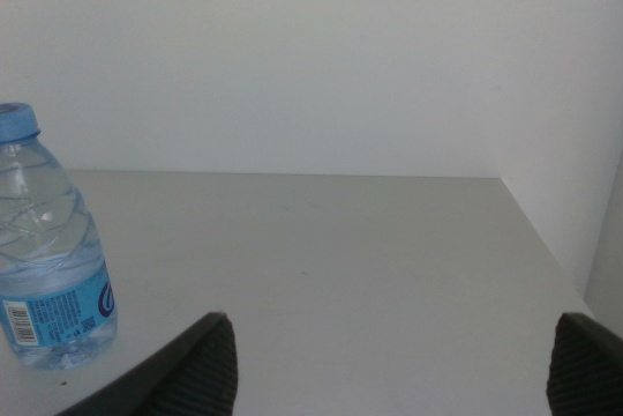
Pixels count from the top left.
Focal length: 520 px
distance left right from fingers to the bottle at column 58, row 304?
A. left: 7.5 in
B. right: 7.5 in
A. left: 7.5 in
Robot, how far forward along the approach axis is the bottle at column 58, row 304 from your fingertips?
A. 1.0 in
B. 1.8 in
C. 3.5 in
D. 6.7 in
D. 6.7 in
